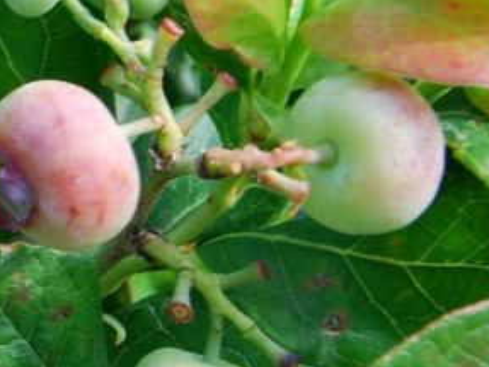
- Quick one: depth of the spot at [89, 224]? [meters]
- It's 0.164 meters away.
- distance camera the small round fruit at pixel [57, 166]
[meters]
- About 0.163 meters from the camera.
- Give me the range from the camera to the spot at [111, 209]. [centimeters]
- Approximately 16.5 centimeters.
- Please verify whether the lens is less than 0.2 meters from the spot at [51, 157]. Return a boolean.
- true
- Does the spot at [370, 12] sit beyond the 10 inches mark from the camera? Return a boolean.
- false
